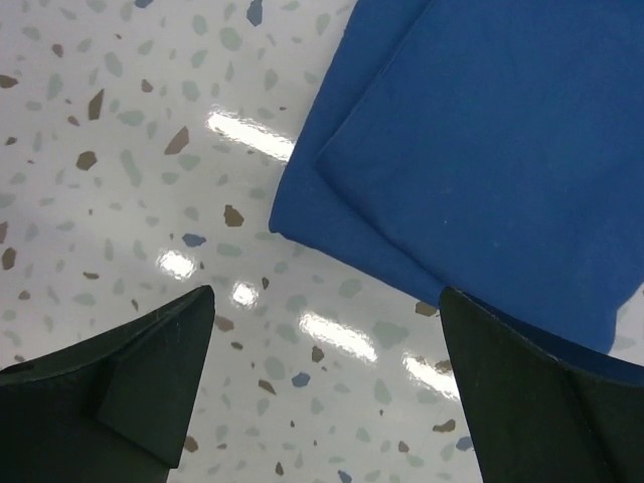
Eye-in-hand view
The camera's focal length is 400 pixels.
1. Between pixel (467, 453) and pixel (124, 399), which is further from where the shot was taken?
pixel (467, 453)
2. Any idea how far pixel (124, 399) is from pixel (613, 274)? Answer in millimeters.
278
3. What is the depth value of pixel (597, 43)? Answer in millimeters.
236
4. From where this photo was taken, how far away is pixel (245, 433)? Answer in millimeters.
338
5. Please report the distance between the lens and pixel (613, 274). Answer in millimeters.
248
6. between pixel (624, 152) and pixel (583, 461) which is further from camera
pixel (624, 152)
7. Tell me the distance between pixel (597, 43) and pixel (624, 152). Answer in millimeters.
68
